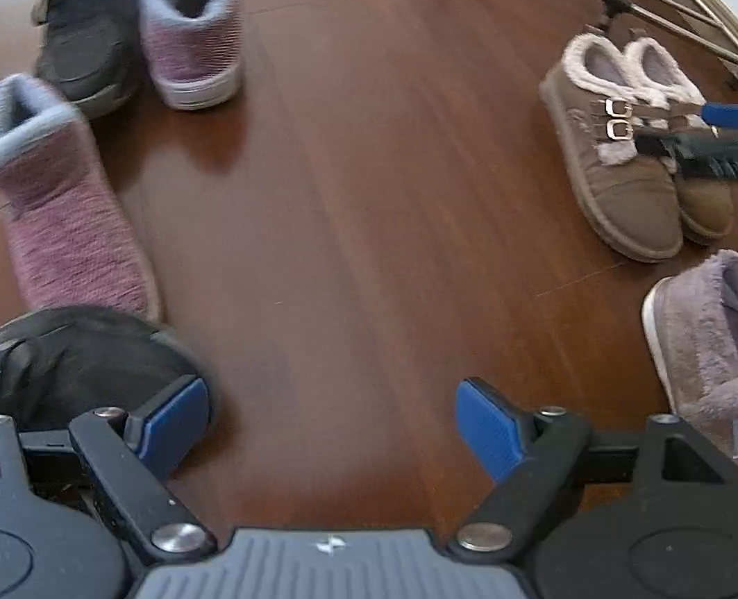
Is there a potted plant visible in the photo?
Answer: No, there is none visible.
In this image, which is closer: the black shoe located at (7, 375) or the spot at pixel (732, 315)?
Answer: The black shoe located at (7, 375)
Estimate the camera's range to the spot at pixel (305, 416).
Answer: 14.4 inches
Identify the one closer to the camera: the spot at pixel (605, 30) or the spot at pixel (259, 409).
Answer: The spot at pixel (259, 409)
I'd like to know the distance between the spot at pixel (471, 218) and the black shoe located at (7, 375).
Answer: 14.8 inches
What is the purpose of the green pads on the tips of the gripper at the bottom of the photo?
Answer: The pads on the tips of that gripper are blue, not green.
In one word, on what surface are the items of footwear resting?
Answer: Floor
